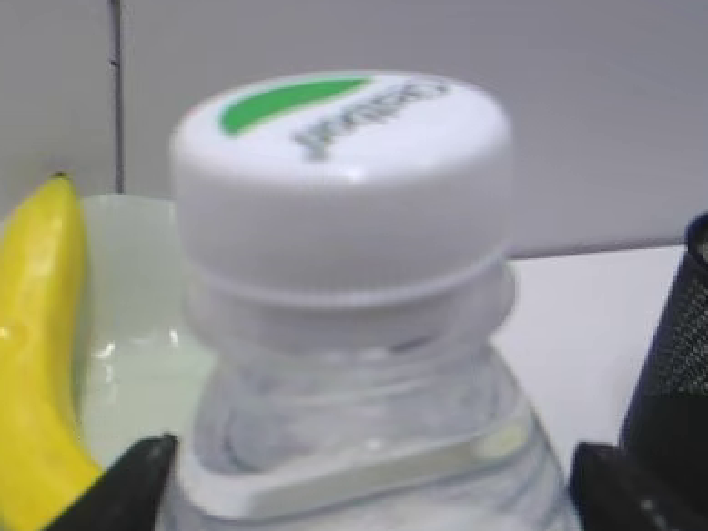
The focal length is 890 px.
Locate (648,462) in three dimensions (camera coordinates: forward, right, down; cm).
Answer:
(35.0, 11.5, 7.7)

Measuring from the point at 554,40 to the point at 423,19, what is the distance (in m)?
0.071

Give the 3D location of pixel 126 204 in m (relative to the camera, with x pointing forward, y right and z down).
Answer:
(0.374, -0.095, -0.025)

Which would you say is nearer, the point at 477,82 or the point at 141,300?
the point at 141,300

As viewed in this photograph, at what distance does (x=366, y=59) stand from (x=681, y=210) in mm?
225

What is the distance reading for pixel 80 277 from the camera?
34.6 centimetres

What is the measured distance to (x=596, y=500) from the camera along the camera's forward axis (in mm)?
103

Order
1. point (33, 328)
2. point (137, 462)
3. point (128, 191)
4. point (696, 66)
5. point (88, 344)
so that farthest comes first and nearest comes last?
point (696, 66), point (128, 191), point (88, 344), point (33, 328), point (137, 462)

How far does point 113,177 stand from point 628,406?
243 millimetres

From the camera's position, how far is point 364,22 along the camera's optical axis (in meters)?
0.395

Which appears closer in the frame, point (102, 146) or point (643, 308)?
point (102, 146)

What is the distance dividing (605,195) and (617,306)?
0.220ft

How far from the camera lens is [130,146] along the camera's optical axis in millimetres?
392

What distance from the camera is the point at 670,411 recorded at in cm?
33.6

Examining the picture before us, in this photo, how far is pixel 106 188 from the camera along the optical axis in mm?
399

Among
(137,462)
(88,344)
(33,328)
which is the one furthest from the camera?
(88,344)

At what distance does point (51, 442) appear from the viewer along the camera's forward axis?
28.4cm

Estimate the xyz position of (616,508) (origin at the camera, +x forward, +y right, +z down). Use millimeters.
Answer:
(98, 28, 26)

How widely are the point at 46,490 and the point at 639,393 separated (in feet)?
0.737

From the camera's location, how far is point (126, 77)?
1.228 ft

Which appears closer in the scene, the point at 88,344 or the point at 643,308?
the point at 88,344

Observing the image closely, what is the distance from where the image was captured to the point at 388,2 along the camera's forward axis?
39.4 centimetres
